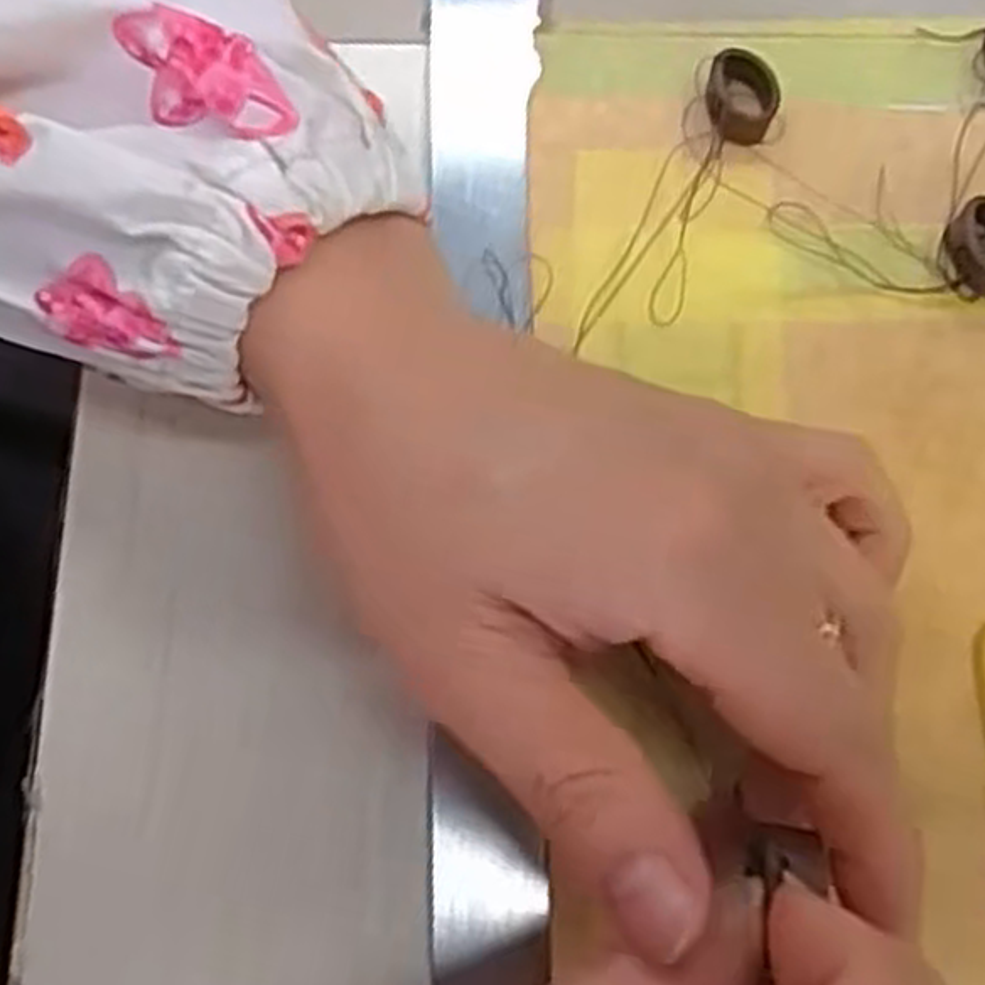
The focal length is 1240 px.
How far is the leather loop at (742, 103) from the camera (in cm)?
28.6
